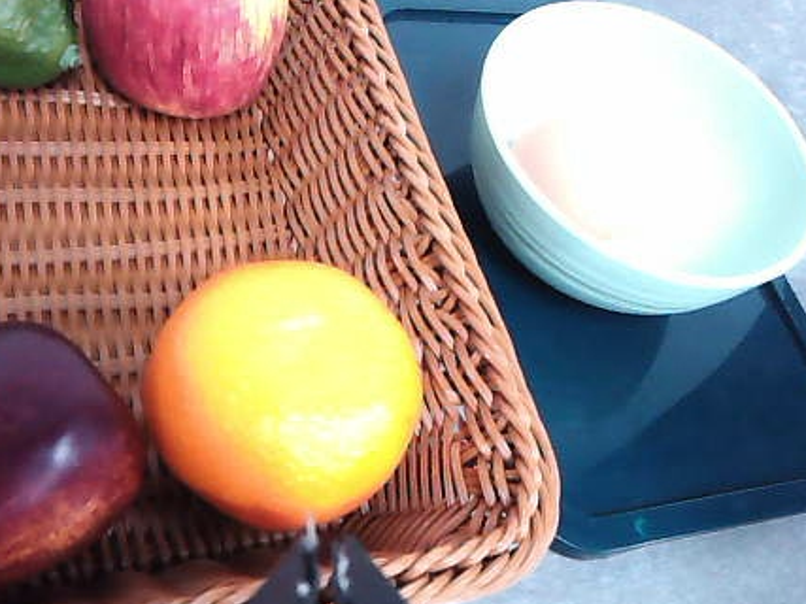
- If this photo were cropped to just its right half, would most of the orange at x=282, y=384 survive the crop?
= no
- Relative to the orange at x=282, y=384, is steering to the right a move toward or away from it?
= away from
